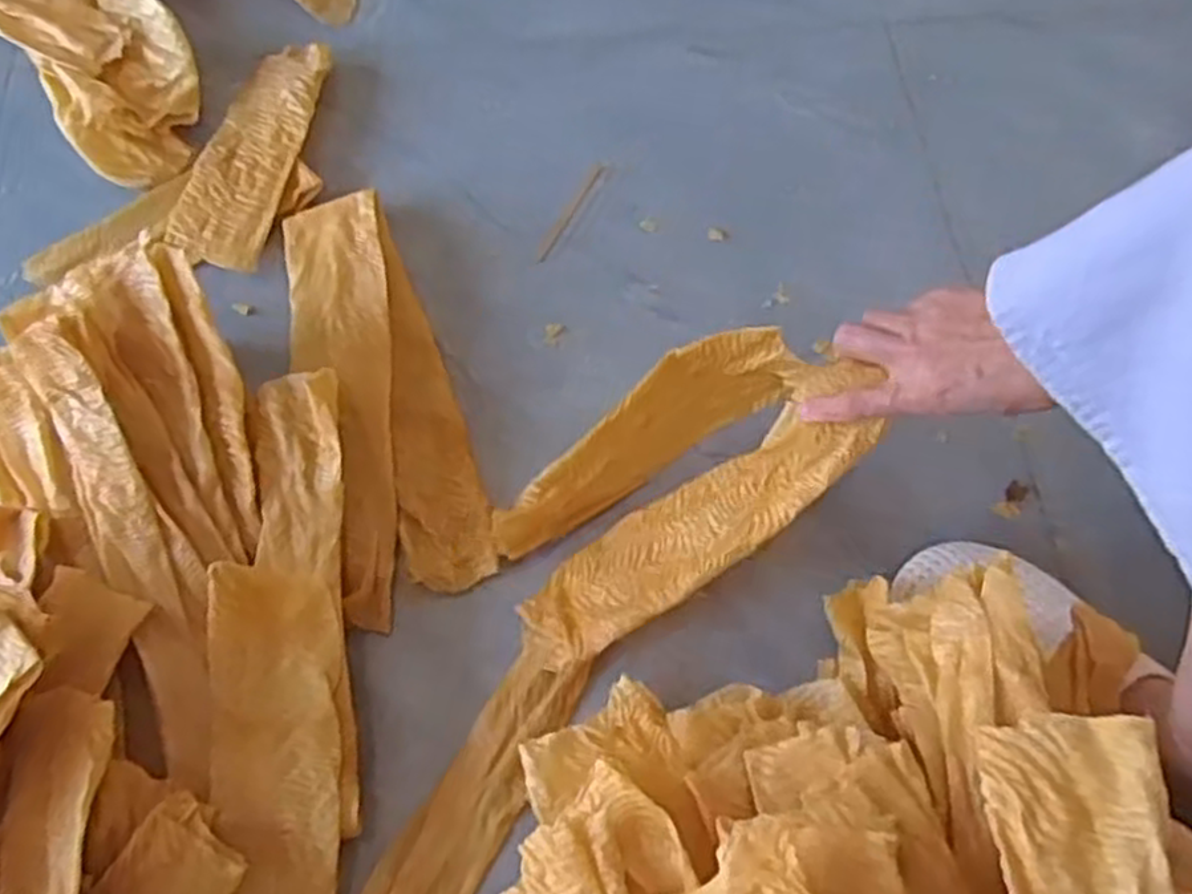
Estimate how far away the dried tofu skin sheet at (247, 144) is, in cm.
77.3
